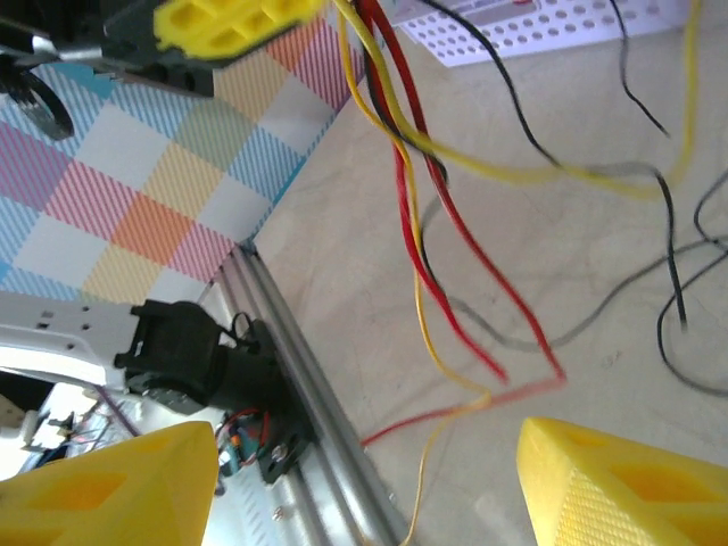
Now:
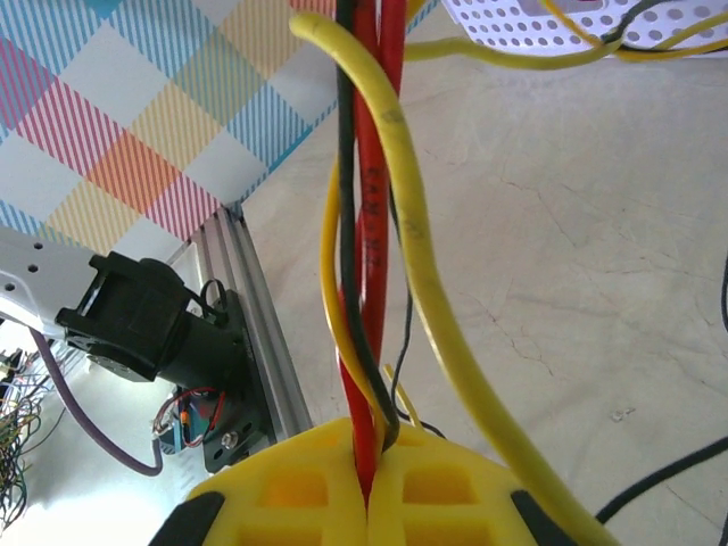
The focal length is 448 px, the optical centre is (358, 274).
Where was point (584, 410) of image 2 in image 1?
[580, 362]
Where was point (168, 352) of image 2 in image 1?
[213, 379]
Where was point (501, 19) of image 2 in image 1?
[454, 33]
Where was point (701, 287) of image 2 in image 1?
[661, 237]
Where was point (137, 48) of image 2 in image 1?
[137, 118]
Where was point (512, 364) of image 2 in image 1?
[514, 335]
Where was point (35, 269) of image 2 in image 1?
[88, 326]
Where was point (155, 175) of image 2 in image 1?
[171, 228]
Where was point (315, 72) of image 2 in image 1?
[299, 109]
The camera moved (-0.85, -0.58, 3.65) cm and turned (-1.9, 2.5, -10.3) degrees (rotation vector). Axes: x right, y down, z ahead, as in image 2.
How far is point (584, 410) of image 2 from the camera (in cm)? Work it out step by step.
In image 1: (580, 362)
Lens distortion: small
Corrected for the turn = (580, 362) rotated by (1.9, -2.5, 10.3) degrees = (537, 381)
Shift in x = 537 − 584 = -47 px
Pixels from centre = 537 − 358 = 179 px
Depth = (focal length × move right − pixels from centre × move ahead) / shift = (448 × (-0.85) − 179 × 3.65) / (-47) = (-380.8 − 653.35) / (-47) = -1034.15 / (-47) = 22.0 cm
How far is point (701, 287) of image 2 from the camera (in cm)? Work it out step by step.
In image 1: (661, 237)
Lens distortion: small
Corrected for the turn = (661, 237) rotated by (1.9, -2.5, 10.3) degrees = (637, 275)
Shift in x = 637 − 701 = -64 px
Pixels from centre = 637 − 358 = 279 px
Depth = (focal length × move right − pixels from centre × move ahead) / shift = (448 × (-0.85) − 279 × 3.65) / (-64) = (-380.8 − 1018.35) / (-64) = -1399.15 / (-64) = 21.9 cm
